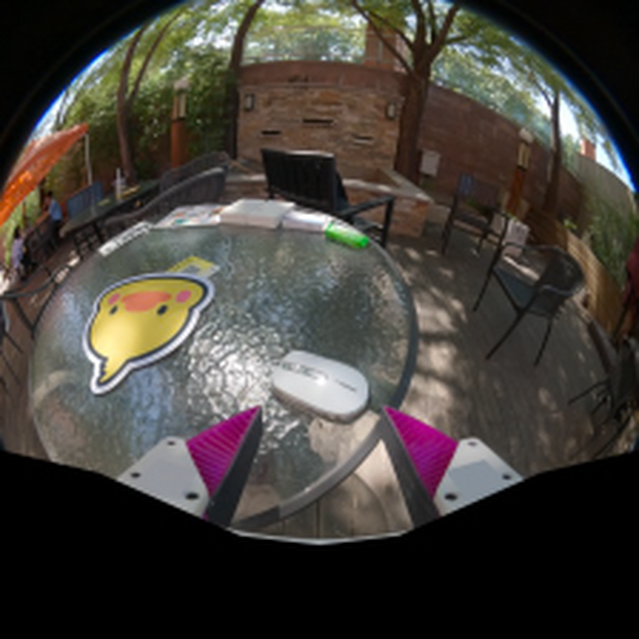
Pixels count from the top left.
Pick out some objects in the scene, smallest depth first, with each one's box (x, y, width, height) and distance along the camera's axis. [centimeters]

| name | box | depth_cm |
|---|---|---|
| white computer mouse | [271, 351, 97, 71] | 23.0 |
| yellow duck mouse pad | [83, 274, 131, 120] | 28.8 |
| green marker | [325, 223, 43, 25] | 50.4 |
| white paper stack | [220, 200, 74, 28] | 53.2 |
| white paper stack | [282, 211, 49, 20] | 53.4 |
| black metal chair | [100, 165, 128, 72] | 84.7 |
| black metal chair | [262, 148, 132, 100] | 95.8 |
| black metal chair | [160, 151, 68, 43] | 187.1 |
| black metal chair | [442, 174, 66, 80] | 323.5 |

